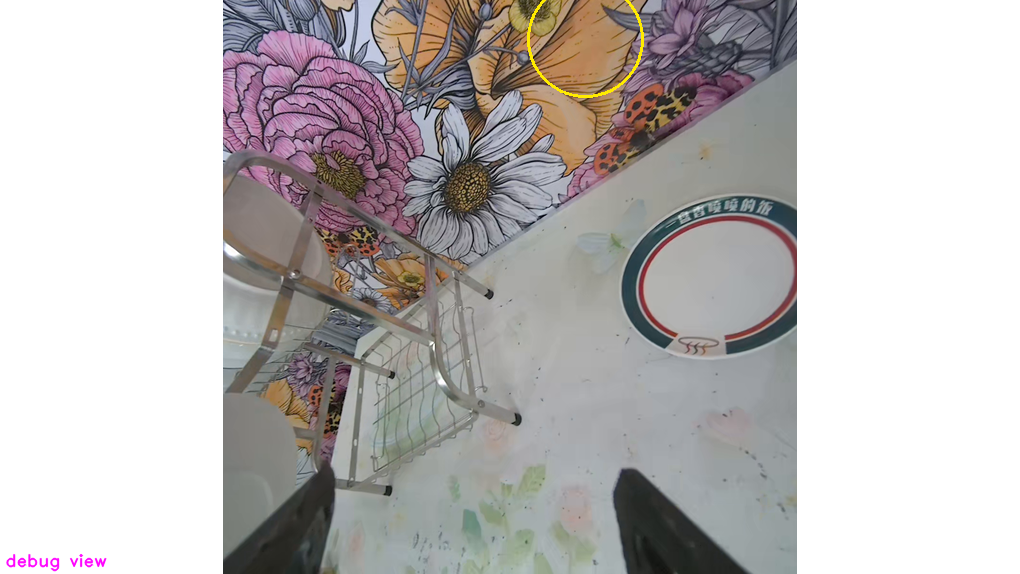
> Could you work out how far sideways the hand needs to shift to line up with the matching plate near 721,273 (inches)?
About 11 in right, I think.
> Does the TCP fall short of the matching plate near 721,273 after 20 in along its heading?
No.
